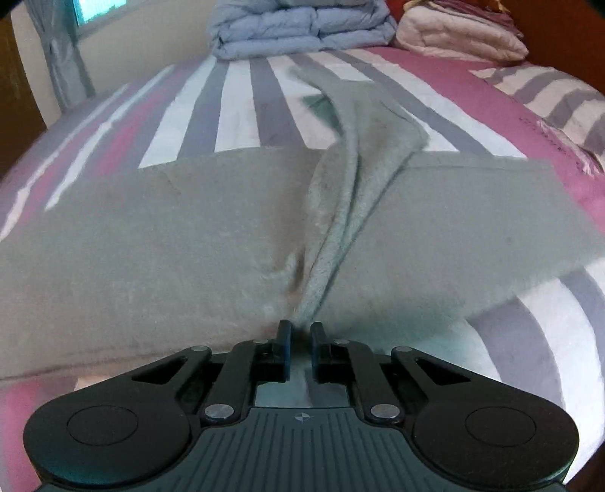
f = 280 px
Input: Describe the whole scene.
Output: A black two-fingered gripper is at a grey cloth spread on a bed, with part of the cloth bunched up and folded over itself. The bed has a sheet striped in white, grey and pink, and a striped pillow lies at the right. Folded bedding is stacked at the far side, with a curtain and a bit of window at the upper left.
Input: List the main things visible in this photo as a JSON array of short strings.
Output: ["grey cloth", "black gripper", "bed with striped sheet", "striped pillow", "folded blue quilt", "folded pale pink bedding", "grey curtain", "window"]
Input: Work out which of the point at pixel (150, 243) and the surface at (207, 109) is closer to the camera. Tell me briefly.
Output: Should be the point at pixel (150, 243).
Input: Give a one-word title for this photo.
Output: Folding
